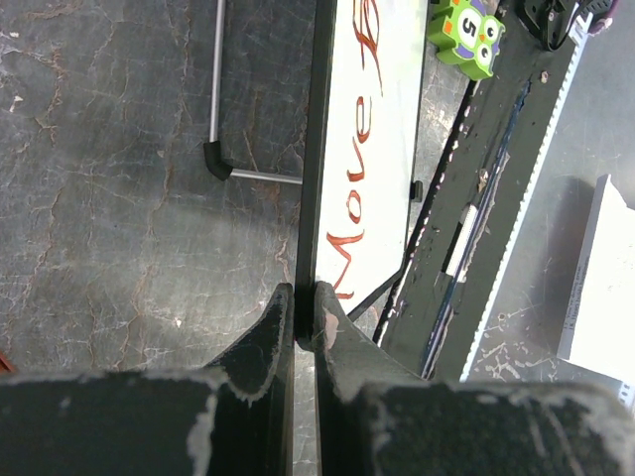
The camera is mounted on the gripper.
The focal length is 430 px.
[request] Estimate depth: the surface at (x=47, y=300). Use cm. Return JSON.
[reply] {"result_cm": 23.2}
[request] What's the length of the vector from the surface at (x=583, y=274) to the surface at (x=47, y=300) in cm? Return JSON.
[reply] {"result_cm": 51.1}
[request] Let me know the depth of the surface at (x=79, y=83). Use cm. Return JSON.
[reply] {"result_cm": 23.0}
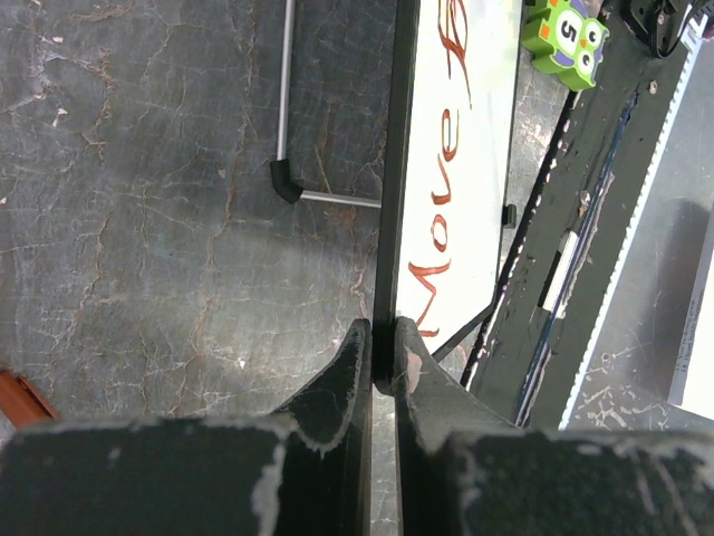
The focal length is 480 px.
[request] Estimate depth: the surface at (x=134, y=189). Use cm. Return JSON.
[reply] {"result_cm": 24.5}
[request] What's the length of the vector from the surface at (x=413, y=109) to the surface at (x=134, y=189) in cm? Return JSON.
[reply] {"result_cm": 16.9}
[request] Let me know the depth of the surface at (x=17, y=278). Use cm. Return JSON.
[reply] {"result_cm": 22.8}
